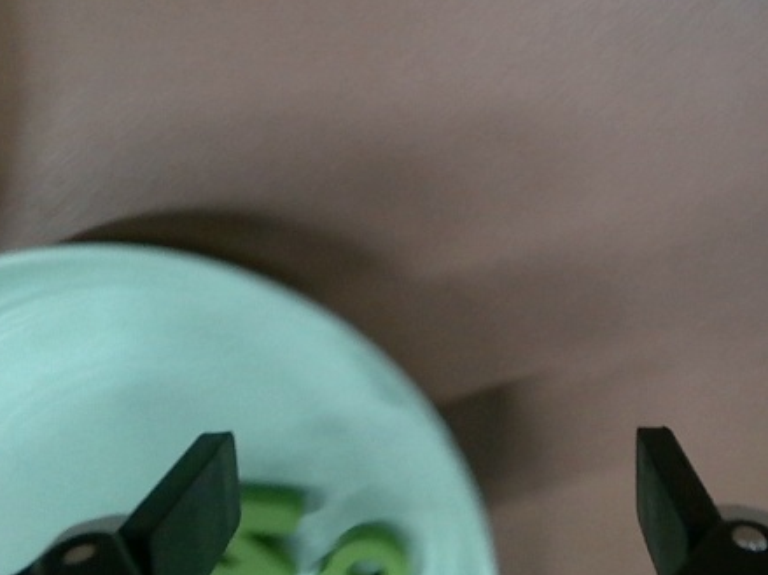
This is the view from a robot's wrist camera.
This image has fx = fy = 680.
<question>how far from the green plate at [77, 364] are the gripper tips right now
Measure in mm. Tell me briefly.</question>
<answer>The gap between the jaw tips and the green plate at [77, 364] is about 110 millimetres.</answer>
